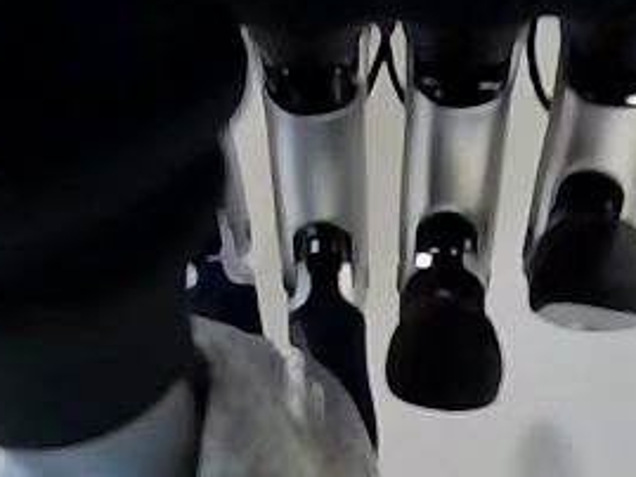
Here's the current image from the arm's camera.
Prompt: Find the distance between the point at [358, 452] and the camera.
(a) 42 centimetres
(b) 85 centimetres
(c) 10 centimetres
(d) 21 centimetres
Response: (c)

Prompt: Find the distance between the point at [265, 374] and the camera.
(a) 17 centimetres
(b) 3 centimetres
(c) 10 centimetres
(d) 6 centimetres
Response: (c)

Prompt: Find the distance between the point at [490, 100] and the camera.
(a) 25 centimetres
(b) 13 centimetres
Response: (b)

